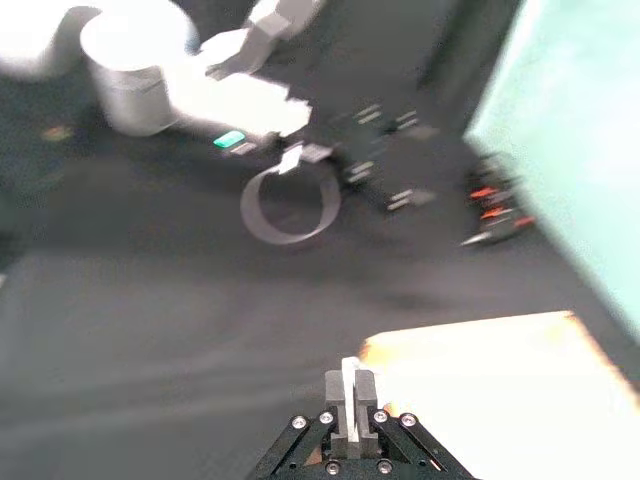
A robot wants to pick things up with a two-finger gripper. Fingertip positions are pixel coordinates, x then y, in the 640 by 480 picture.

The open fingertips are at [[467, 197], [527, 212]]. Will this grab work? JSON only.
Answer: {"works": true}

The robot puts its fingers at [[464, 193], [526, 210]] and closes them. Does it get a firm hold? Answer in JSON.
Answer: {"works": true}

